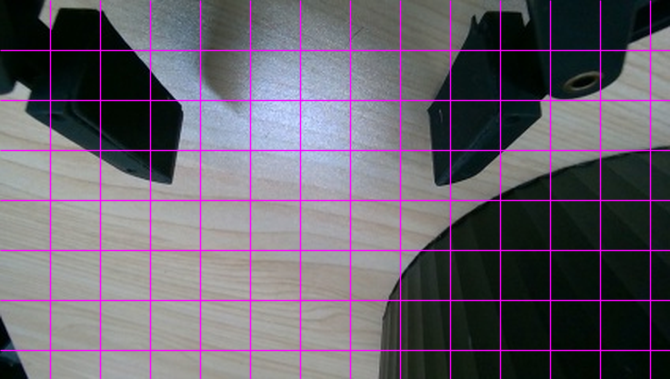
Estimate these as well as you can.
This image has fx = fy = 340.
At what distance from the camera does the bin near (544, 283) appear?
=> about 8.1 cm
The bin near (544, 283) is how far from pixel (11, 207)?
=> about 20.2 cm
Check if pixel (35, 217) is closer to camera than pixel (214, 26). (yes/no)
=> no
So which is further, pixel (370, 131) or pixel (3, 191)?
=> pixel (3, 191)
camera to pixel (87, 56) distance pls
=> about 6.1 cm
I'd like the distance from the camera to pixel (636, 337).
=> about 6.2 cm
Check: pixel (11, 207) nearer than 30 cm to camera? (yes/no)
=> yes
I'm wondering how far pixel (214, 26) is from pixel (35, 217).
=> about 12.5 cm
